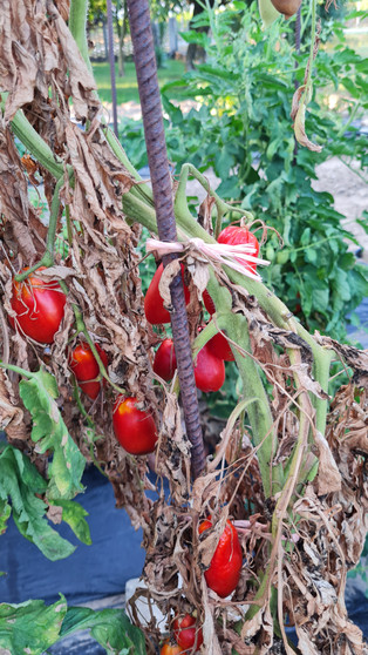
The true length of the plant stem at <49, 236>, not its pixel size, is 8.6 cm.
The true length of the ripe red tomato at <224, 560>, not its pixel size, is 6.0 cm.
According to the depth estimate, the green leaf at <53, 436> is 70.7 cm from the camera.
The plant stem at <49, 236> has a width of 0.7 cm.
